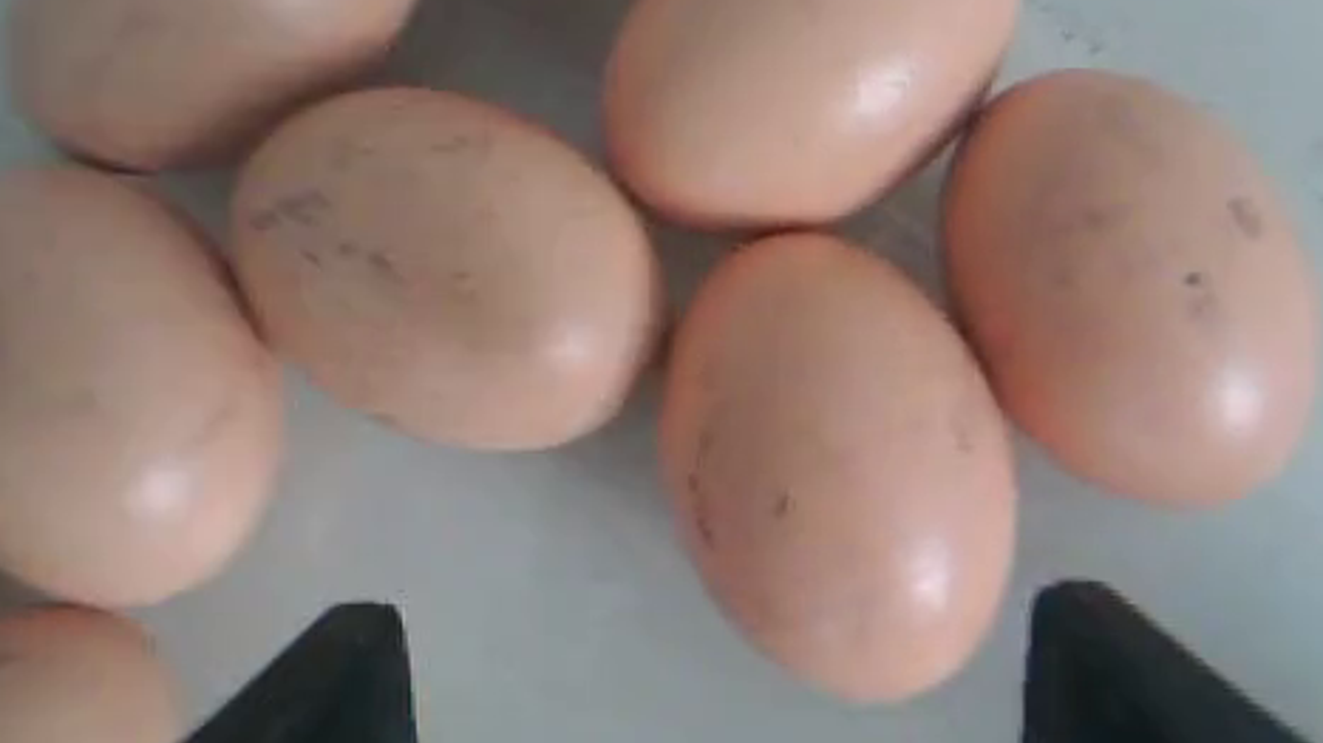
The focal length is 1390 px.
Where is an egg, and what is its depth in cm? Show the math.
Position in the image: (1134, 290)
Edges: (1035, 81), (1235, 497)
Size in pixels = √((1235 − 1035)² + (497 − 81)²) = 462 px
True size ≈ 5.7 cm
Depth = focal length × true size ÷ size in pixels = 1390 × 5.7 ÷ 462 = 17.1 cm
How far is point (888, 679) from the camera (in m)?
0.160
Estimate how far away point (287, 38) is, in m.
0.176
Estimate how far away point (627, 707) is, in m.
0.202
